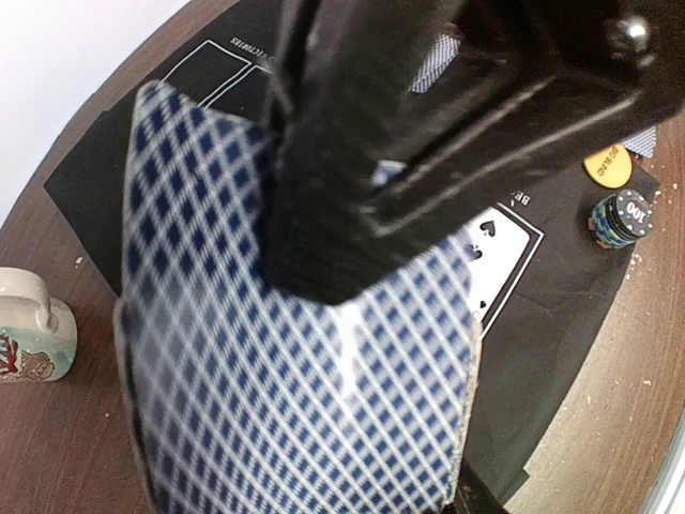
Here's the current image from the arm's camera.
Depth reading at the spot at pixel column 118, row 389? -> Roughly 0.232 m
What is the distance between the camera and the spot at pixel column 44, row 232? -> Roughly 0.280 m
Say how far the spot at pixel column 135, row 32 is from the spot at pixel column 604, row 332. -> Roughly 0.598 m
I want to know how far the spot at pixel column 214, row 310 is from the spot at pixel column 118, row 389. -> Roughly 0.263 m
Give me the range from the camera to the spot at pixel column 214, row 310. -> Roughly 0.048 m
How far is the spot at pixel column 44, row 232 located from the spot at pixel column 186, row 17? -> Roughly 0.319 m
